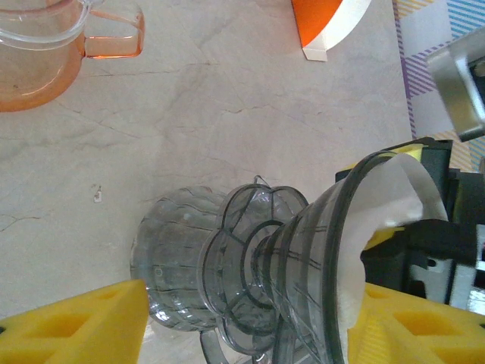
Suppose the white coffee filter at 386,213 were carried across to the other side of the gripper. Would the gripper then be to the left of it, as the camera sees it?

No.

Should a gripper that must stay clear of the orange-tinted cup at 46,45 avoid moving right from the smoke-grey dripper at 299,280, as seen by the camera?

No.

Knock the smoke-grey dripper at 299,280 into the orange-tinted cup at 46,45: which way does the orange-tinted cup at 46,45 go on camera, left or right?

Left.

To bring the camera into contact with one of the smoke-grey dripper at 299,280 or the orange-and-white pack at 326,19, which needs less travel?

The smoke-grey dripper.

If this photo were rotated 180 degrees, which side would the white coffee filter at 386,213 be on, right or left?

Left.

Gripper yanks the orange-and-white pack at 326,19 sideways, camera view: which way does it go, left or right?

Left.

